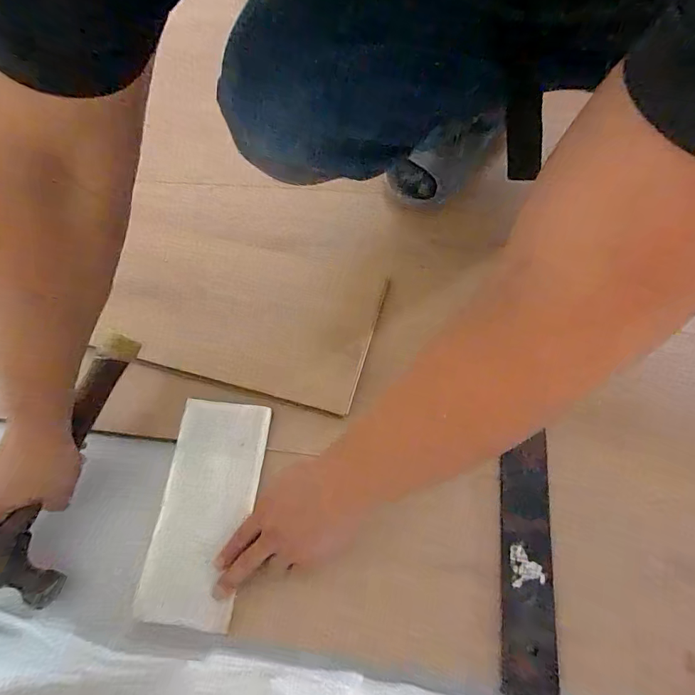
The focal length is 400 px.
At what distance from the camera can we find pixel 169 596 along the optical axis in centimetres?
41.1

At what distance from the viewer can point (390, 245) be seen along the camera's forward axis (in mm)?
616

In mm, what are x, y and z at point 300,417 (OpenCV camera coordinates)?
(-59, 88, 509)

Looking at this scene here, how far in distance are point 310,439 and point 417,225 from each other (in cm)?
34.9

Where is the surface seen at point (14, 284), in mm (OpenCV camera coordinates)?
(-248, -47, 307)

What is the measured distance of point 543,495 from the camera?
430 mm

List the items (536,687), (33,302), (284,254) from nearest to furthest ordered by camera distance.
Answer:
1. (33,302)
2. (536,687)
3. (284,254)

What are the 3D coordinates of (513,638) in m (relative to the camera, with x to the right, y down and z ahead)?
(0.162, 0.284, 0.387)

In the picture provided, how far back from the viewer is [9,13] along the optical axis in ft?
0.666

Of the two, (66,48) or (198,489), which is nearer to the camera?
(66,48)

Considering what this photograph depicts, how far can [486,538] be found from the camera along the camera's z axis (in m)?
0.429

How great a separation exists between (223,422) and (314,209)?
34.7 centimetres

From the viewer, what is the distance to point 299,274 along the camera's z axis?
619mm

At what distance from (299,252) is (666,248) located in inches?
20.41

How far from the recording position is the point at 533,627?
1.274 feet

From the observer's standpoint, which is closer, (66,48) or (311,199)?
(66,48)

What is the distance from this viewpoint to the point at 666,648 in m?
0.399

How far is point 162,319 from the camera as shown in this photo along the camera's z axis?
562mm

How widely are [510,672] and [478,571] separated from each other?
0.282ft

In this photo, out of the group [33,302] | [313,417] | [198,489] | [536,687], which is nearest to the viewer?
[33,302]

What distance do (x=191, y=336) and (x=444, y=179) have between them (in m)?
0.428

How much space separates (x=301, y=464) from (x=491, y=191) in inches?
17.43

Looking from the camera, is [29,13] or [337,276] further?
[337,276]
